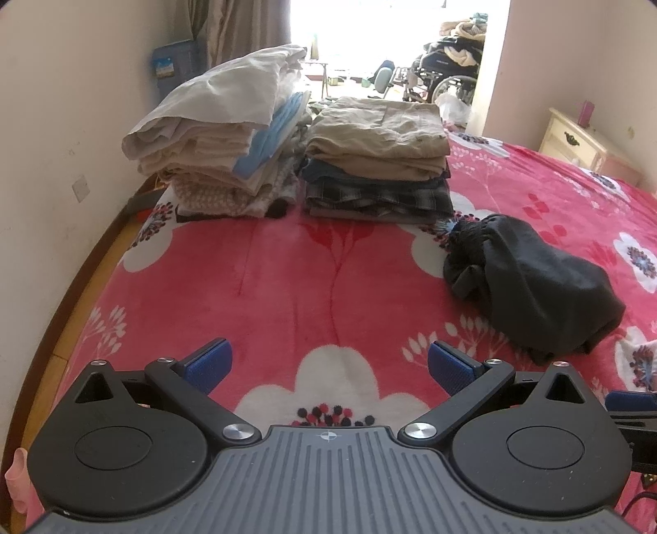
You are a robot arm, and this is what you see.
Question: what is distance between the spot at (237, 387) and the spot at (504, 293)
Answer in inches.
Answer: 12.5 inches

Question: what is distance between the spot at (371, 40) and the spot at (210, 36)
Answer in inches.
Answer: 59.2 inches

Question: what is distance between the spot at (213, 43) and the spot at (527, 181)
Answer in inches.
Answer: 60.3 inches

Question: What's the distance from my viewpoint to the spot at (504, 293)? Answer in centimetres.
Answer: 31.4 centimetres

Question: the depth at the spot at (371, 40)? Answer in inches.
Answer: 80.0 inches

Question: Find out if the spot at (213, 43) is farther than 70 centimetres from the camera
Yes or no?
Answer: yes

